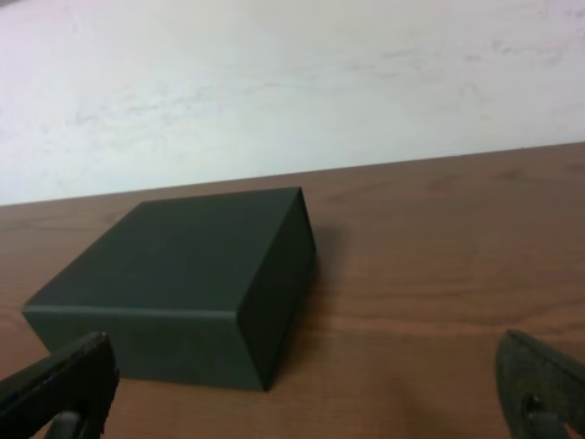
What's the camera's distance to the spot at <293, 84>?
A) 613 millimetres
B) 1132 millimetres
A
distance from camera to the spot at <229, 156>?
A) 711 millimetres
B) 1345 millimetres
A
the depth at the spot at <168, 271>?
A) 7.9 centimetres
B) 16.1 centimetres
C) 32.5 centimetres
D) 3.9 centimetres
C
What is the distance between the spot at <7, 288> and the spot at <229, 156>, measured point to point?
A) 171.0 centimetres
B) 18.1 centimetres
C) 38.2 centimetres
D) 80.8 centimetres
C
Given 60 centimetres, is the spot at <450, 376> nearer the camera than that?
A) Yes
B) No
A
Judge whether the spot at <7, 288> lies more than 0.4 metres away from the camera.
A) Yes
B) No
A
